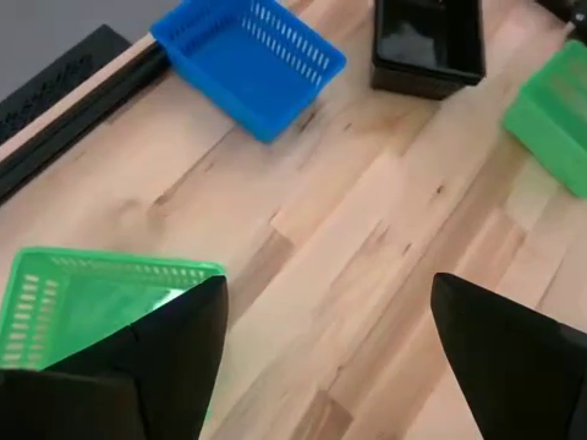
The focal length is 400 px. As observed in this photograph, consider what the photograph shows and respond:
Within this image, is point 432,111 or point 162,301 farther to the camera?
point 432,111

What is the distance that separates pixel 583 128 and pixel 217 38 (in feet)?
1.46

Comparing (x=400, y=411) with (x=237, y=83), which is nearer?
(x=400, y=411)

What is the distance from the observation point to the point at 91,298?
338 millimetres

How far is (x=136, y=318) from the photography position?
0.34 m

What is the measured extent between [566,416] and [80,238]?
0.37m

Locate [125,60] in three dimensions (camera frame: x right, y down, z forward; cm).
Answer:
(-17.1, -16.2, 40.1)

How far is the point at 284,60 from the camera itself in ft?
1.42

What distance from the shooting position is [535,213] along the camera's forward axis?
43.0 centimetres

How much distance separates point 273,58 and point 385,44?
134 mm

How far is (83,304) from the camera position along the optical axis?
33.5 centimetres

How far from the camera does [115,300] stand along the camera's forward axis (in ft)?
1.12

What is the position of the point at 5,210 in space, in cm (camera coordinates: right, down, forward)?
(-25.6, -0.8, 34.9)

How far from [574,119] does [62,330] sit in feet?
1.96

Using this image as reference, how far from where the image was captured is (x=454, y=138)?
0.45 metres

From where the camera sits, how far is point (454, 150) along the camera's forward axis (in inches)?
17.32

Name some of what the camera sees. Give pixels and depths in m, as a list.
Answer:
- green basket (82, 304): 0.335 m
- black basket (426, 44): 0.470 m

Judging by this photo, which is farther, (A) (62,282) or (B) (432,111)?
(B) (432,111)
